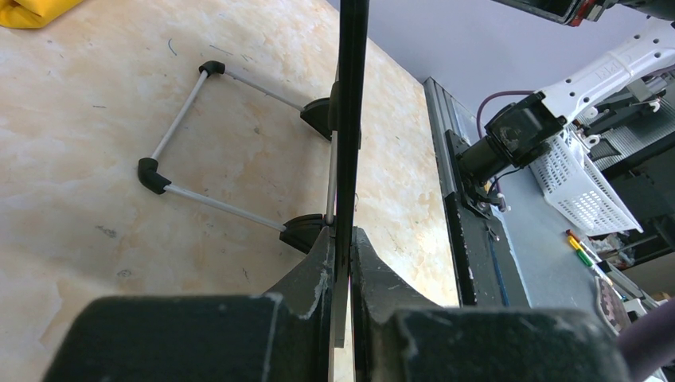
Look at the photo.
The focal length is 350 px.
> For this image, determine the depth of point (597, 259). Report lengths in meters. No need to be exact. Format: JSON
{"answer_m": 0.79}
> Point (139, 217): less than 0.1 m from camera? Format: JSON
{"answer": false}
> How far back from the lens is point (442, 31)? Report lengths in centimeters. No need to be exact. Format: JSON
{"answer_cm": 72}
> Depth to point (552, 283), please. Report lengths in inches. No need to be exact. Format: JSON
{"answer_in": 22}
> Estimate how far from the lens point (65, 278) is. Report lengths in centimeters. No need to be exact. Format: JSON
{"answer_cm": 16}
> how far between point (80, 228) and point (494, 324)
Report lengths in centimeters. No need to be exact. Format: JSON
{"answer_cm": 21}
